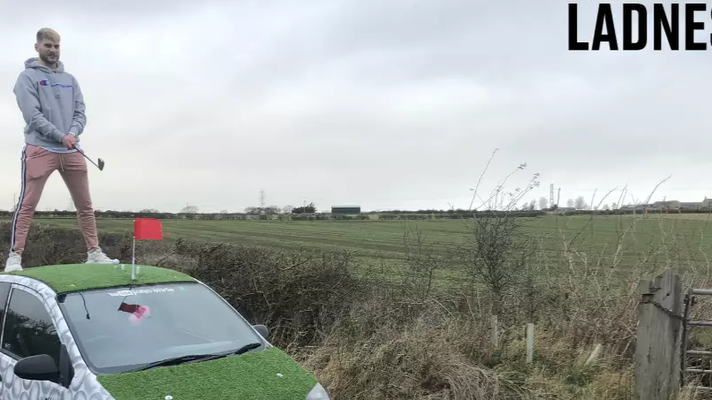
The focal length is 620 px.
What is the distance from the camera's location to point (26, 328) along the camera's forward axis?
15.1 feet

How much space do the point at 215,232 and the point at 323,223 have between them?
7.51m

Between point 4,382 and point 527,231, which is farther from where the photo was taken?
point 527,231

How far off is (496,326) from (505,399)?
1.75 meters

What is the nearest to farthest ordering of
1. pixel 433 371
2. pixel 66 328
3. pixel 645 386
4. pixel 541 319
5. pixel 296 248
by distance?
pixel 66 328
pixel 645 386
pixel 433 371
pixel 541 319
pixel 296 248

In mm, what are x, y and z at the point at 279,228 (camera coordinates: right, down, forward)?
(-4614, 1717, 37436)

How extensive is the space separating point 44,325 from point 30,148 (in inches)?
150

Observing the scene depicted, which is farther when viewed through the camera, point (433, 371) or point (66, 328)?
point (433, 371)

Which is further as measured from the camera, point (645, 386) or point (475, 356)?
point (475, 356)

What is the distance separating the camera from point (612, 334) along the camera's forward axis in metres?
8.36

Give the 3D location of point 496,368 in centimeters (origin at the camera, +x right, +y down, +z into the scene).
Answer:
(167, 202, 746)

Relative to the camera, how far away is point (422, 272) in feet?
33.2

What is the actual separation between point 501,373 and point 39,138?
20.2 ft

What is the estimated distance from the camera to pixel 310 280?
1000 centimetres

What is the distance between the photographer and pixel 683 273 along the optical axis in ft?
31.9

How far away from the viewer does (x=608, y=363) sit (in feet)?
25.8

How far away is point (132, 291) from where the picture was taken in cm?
480

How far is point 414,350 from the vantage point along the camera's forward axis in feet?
24.0

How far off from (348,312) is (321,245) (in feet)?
14.2

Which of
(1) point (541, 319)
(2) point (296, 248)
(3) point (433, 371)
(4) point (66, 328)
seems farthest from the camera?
(2) point (296, 248)

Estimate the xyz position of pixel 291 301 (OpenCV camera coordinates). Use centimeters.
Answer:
(-105, 166, 1009)

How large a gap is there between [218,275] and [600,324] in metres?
6.19

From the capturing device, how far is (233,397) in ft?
12.6
